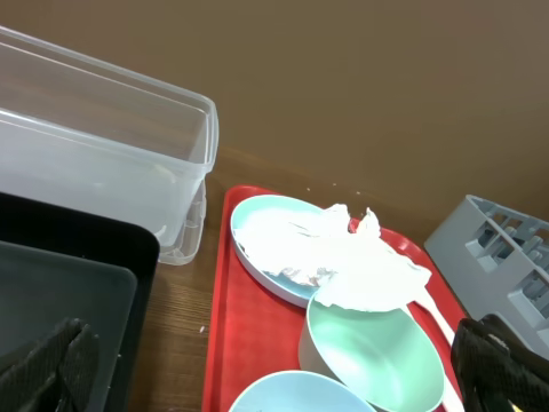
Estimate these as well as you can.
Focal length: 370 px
Query: What's the range from the camera to the surface at <508, 31>? Round it.
Result: roughly 55 centimeters
Query: What's the range from the camera to the surface at <187, 185>? Round it.
Result: roughly 31 centimeters
Query: What's the range from the camera to the surface at <134, 167>? Round it.
Result: roughly 29 centimeters
